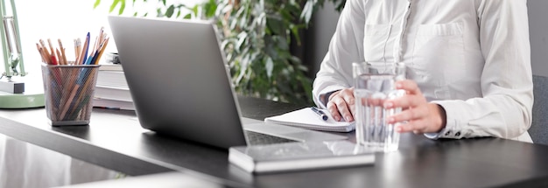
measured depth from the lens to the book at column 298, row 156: 173 centimeters
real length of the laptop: 37 centimeters
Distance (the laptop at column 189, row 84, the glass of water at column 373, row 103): 26 centimeters
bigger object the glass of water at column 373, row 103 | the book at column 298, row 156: the book
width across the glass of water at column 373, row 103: 7 centimeters
